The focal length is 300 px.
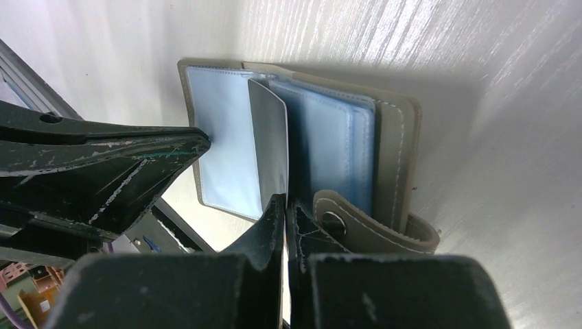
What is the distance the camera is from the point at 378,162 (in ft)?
0.365

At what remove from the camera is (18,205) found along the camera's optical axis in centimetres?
13.7

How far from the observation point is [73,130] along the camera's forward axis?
155 millimetres

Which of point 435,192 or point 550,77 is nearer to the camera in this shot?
point 550,77

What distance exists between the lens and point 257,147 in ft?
0.545

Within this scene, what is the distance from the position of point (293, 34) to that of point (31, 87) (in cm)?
49.4

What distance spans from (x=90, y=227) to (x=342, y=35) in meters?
0.164

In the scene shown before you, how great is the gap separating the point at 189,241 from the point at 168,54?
0.611 feet

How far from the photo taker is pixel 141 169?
6.68 inches

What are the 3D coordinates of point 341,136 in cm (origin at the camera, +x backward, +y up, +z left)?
(-11.1, 1.1, -1.9)

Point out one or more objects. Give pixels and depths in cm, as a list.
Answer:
- silver-grey credit card (269,147): 15.2 cm
- wallet (392,157): 10.7 cm

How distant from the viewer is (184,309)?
31 mm

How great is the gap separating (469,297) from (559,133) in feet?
0.277

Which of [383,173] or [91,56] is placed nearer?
[383,173]

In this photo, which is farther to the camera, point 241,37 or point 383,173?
point 241,37

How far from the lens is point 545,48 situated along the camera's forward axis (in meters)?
0.081

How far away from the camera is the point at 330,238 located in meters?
0.089

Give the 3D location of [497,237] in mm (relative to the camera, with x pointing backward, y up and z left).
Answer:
(-109, -27, -77)
